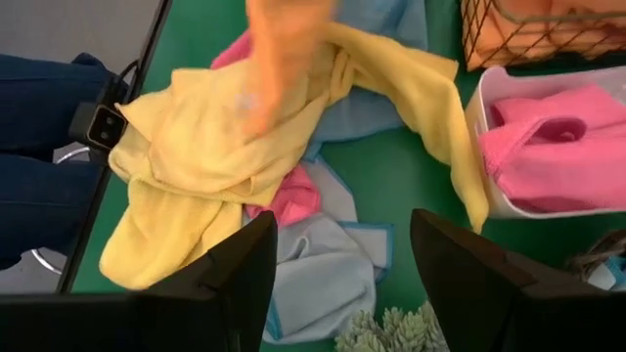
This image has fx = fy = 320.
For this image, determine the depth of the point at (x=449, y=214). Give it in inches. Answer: 13.0 inches.
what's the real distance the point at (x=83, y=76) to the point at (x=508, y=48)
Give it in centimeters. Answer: 72.9 centimeters.
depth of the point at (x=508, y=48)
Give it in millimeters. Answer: 325 millimeters.
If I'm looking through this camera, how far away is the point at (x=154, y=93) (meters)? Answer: 0.380 meters.
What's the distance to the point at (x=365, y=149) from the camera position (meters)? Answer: 0.359 meters.
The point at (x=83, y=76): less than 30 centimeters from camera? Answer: No.
